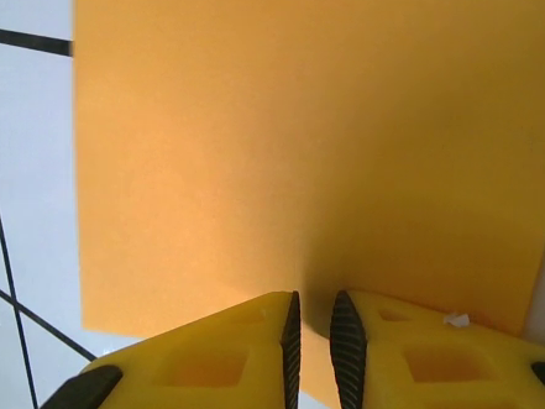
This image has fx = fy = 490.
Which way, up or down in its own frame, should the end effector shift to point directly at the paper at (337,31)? Up.
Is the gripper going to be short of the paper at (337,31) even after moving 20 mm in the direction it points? No.
